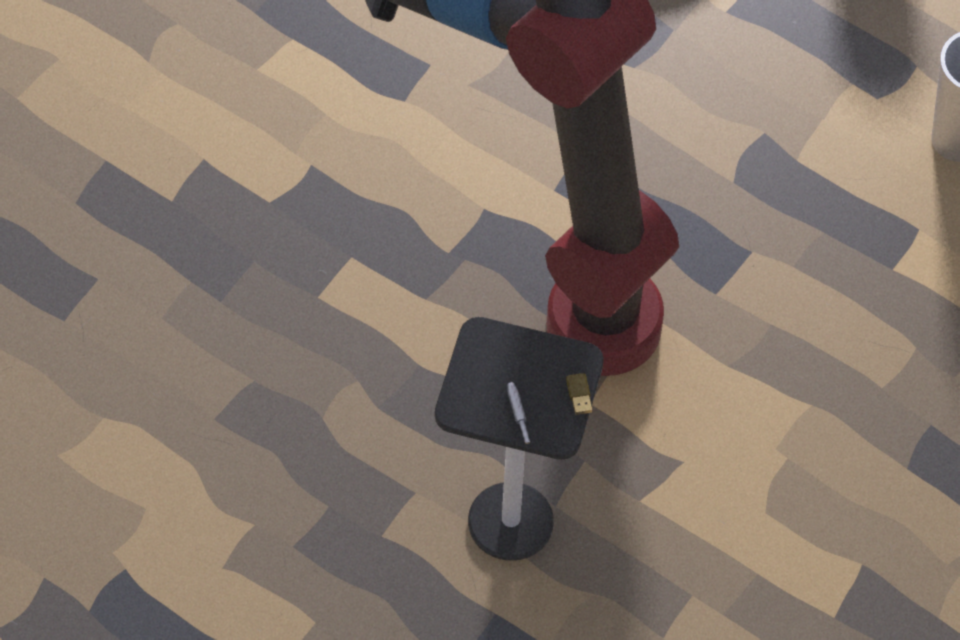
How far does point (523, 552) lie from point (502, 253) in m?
0.281

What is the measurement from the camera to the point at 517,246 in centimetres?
237.9

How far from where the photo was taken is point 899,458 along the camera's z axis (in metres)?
2.283

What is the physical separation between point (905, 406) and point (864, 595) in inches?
6.87

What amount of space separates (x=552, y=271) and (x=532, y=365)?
0.193 m

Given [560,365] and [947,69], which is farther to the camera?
[947,69]

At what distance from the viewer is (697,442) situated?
2.287 metres

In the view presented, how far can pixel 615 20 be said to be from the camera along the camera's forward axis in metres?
1.971

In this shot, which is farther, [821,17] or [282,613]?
[821,17]

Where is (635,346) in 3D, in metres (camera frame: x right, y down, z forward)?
(0.125, 0.021, 2.291)

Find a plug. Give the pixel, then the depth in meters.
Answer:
(579, 393), 2.045 meters

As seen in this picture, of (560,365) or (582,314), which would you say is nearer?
(560,365)

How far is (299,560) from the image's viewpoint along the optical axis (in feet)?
7.304

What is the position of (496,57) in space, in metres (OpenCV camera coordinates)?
(0.014, -0.228, 2.478)

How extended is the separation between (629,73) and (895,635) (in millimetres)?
564

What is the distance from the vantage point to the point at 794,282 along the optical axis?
7.763 feet

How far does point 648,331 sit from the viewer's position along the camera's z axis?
7.540 feet

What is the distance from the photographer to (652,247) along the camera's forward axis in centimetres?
221.6
